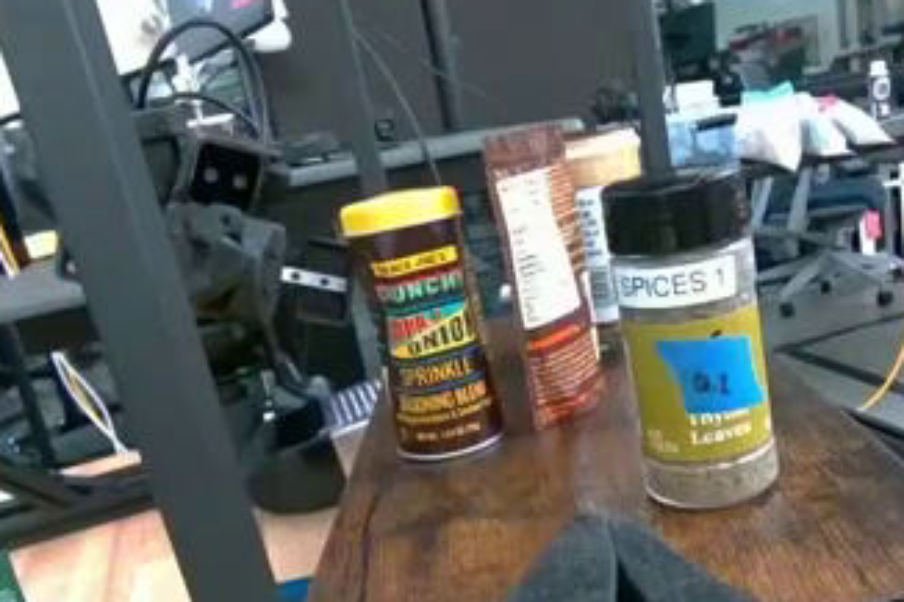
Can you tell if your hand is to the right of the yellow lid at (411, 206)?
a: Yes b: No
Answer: a: Yes
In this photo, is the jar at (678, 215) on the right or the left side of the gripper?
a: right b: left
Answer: a: right
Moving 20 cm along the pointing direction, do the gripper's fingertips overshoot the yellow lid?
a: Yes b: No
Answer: b: No
